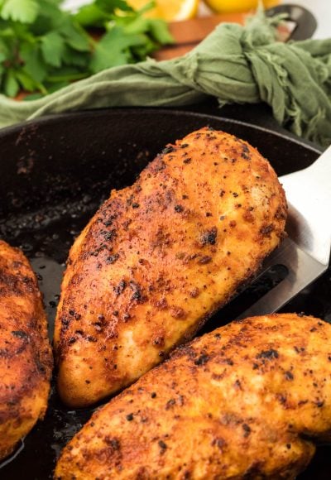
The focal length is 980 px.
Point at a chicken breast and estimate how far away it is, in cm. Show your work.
Location: (164, 260)
Edges: (59, 391), (253, 148)
Span in pixels = sqrt((253 - 59)^2 + (391 - 148)^2) = 311 px
Actual span ≈ 15.5 cm
Depth = focal length * actual span / span in pixels = 980 * 15.5 / 311 = 48.8 cm
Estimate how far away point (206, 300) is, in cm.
48.6
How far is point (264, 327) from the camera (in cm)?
47.6
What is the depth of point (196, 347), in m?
0.472
